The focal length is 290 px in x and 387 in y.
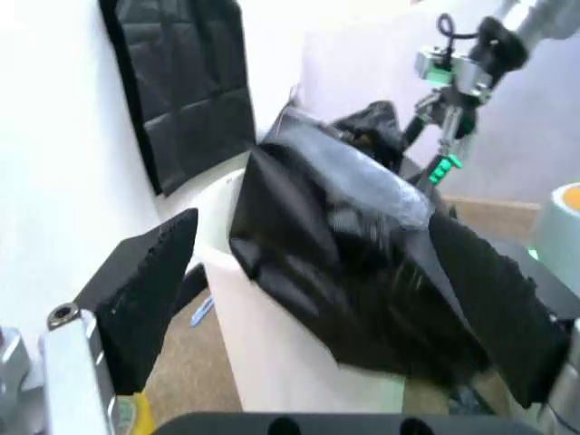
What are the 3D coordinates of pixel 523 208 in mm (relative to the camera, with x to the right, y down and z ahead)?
(619, -23, 772)

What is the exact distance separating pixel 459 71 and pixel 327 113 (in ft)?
2.183

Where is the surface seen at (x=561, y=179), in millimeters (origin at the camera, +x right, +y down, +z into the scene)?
(675, -76, 725)

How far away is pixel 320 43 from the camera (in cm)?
96.6

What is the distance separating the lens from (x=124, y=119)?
531 millimetres

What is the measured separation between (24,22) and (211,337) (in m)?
0.478

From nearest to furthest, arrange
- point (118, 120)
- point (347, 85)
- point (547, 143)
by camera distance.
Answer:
point (118, 120)
point (547, 143)
point (347, 85)

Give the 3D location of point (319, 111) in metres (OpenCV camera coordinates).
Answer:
(0.108, -0.288, 1.040)

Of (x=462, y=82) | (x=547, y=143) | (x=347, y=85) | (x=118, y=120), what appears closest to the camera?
(x=462, y=82)

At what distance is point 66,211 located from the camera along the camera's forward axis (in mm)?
471

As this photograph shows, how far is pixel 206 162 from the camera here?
655mm

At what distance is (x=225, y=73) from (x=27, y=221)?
1.390 feet

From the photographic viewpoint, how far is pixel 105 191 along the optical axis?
20.33 inches

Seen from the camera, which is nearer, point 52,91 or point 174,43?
point 52,91

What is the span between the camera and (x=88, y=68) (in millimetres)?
476

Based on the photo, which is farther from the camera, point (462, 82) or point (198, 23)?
point (198, 23)

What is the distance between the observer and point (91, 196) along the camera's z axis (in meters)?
0.498

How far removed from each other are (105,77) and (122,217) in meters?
0.185

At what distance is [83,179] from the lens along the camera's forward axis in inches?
19.13

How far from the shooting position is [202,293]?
27.55 inches

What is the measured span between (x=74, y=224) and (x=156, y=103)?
0.208 m

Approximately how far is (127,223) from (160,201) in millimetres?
74

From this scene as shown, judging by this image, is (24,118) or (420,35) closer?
(24,118)
